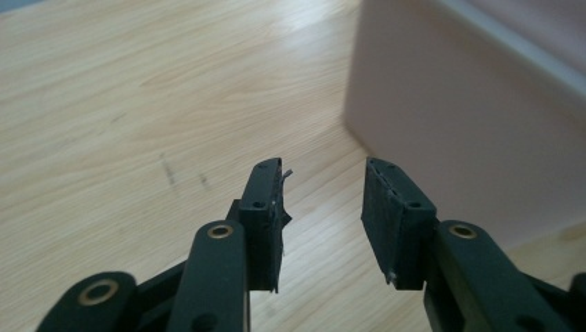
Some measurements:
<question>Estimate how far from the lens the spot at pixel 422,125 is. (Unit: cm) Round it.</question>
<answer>17 cm</answer>
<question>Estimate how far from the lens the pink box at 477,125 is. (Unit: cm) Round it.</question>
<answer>14 cm</answer>
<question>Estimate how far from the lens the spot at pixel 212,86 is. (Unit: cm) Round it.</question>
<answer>27 cm</answer>
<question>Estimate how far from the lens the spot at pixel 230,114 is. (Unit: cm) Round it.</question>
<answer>25 cm</answer>
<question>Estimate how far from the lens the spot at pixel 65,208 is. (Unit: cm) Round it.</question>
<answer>21 cm</answer>
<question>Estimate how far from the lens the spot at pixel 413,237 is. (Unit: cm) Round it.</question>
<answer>7 cm</answer>
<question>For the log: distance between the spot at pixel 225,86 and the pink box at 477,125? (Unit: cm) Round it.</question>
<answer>20 cm</answer>
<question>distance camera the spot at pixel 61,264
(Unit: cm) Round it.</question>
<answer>19 cm</answer>
